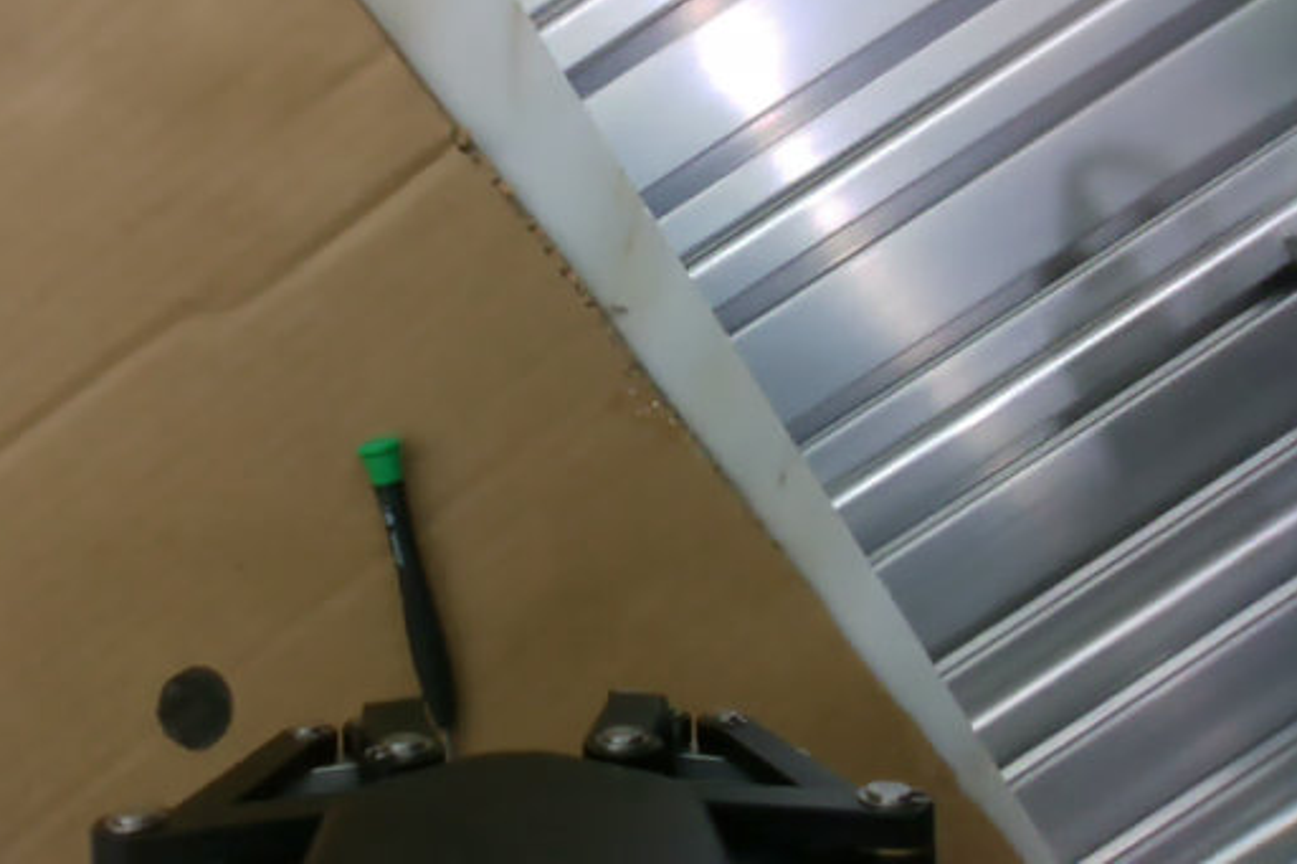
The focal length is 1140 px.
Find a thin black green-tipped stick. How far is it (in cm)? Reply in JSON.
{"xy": [383, 449], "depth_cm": 30.7}
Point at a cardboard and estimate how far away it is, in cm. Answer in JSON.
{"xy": [130, 259], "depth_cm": 30.7}
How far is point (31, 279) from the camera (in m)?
0.31
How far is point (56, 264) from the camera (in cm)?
30.6
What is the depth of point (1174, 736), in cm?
34.7
